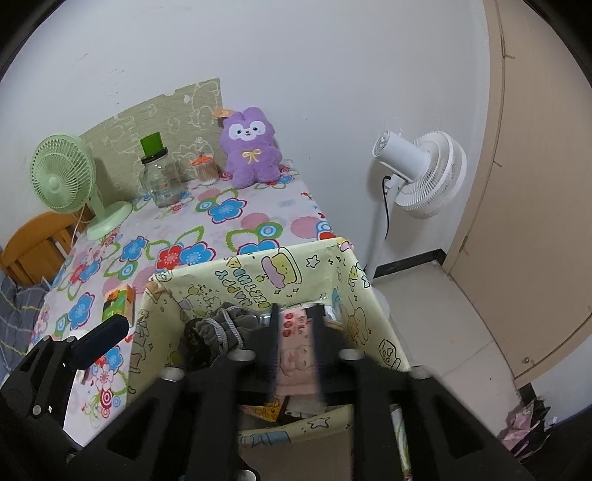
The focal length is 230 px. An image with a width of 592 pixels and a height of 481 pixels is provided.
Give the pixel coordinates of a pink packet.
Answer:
(296, 348)

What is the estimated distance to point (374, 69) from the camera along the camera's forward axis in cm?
49.0

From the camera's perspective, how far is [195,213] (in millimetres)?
460

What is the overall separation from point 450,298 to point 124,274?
1.404 meters

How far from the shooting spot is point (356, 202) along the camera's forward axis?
814 mm

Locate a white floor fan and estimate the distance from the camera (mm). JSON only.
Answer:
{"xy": [418, 174], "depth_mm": 549}

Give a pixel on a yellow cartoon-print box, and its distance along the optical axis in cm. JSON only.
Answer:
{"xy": [259, 272], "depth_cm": 21.0}

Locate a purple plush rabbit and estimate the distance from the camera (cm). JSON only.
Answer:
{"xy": [252, 148], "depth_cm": 48.7}

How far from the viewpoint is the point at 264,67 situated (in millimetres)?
451

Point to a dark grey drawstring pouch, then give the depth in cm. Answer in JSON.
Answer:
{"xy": [226, 326], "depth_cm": 18.2}

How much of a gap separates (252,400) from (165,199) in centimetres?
55.3

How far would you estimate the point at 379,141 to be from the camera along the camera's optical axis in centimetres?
57.4

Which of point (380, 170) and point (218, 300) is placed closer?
point (218, 300)

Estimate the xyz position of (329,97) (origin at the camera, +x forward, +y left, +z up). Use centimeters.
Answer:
(54.3, -10.1, 45.3)

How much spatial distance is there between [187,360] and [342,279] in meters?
0.177

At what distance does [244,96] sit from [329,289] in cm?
55.5

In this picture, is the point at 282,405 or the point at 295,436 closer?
the point at 295,436

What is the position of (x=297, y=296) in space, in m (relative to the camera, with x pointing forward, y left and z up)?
(0.239, -0.003, -0.045)

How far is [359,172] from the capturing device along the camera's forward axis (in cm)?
73.4

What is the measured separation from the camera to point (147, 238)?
1.356ft

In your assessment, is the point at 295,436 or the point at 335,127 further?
the point at 335,127

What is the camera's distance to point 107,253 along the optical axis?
1.297 ft
